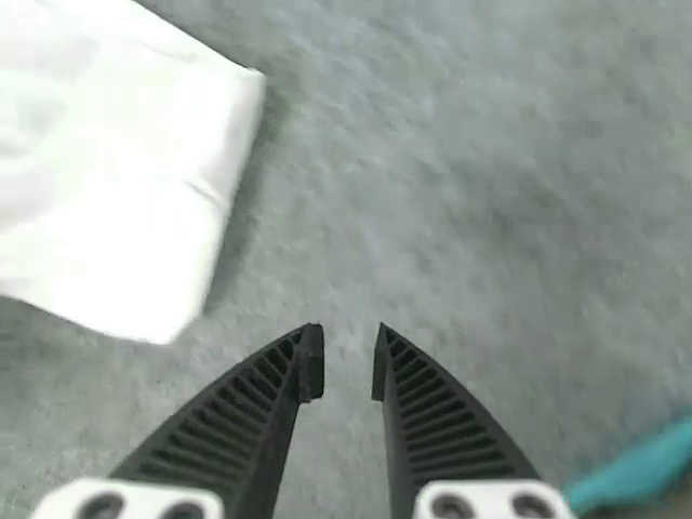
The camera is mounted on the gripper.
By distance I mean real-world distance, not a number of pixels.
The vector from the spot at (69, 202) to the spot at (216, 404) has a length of 0.192 metres.
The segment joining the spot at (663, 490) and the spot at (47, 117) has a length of 0.363 metres.
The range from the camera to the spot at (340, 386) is 0.263 metres.
